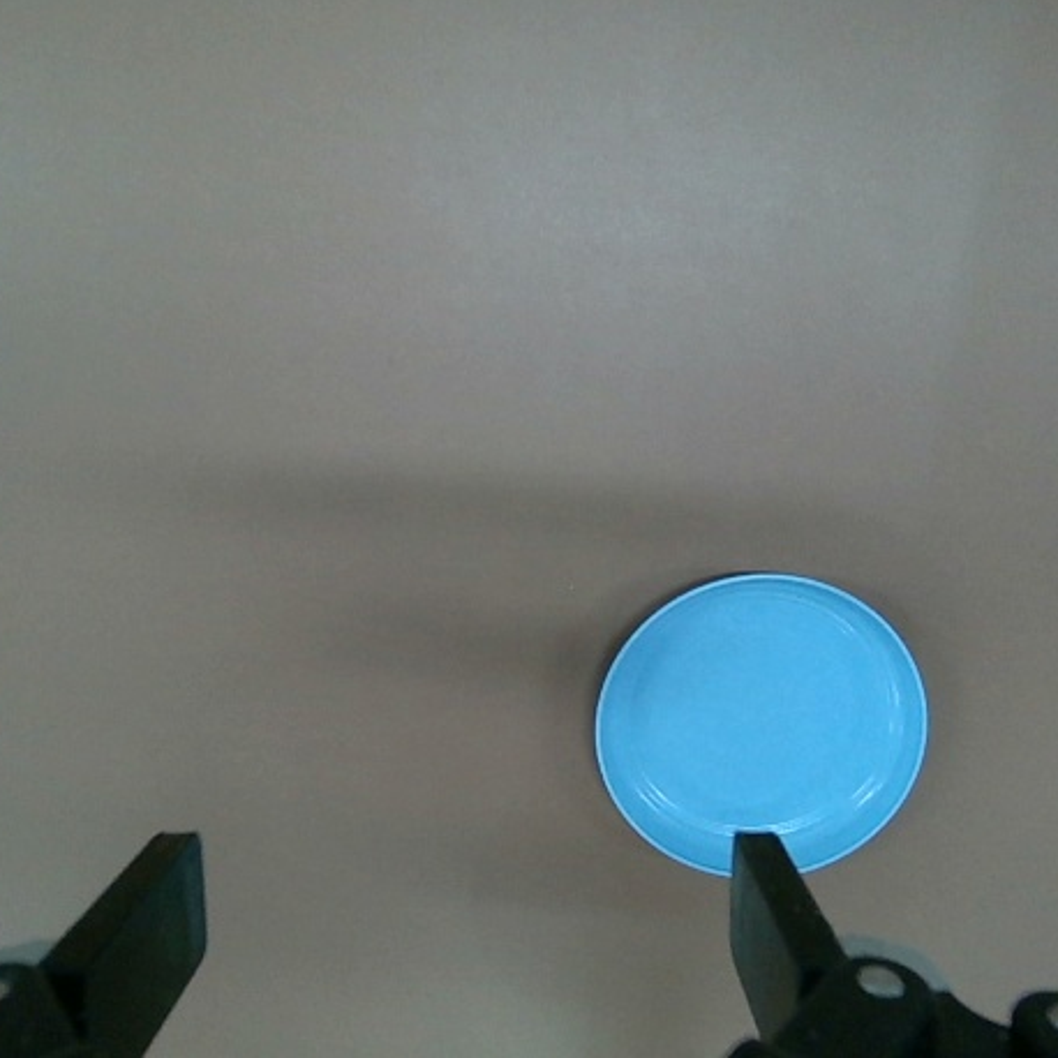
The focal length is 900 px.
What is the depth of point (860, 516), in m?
0.529
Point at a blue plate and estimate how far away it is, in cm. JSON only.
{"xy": [763, 701], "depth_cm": 55.1}
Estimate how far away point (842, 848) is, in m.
0.550
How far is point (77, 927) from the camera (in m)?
0.118
